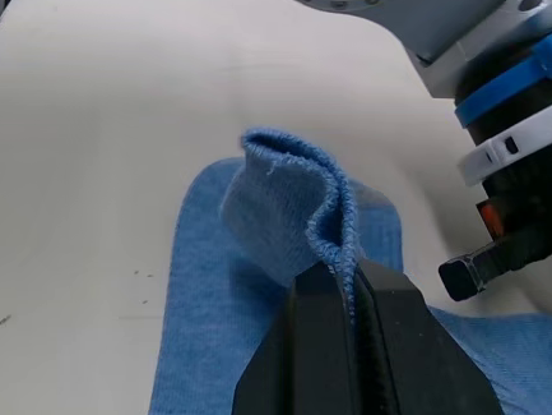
Which one is less deep in the scene, the blue sock seen at x=278, y=207 or point x=108, y=70?
blue sock seen at x=278, y=207
From the camera's point of view, is point x=153, y=56 or point x=58, y=230 farther away?
point x=153, y=56
Need depth of point x=274, y=264 from the camera. In mm, please. No need to be exact. Just the number.
129
Point x=115, y=353 is less than 100 mm from camera, true?
No
Is it point x=212, y=37 or point x=286, y=150 that's closer to the camera?
point x=286, y=150
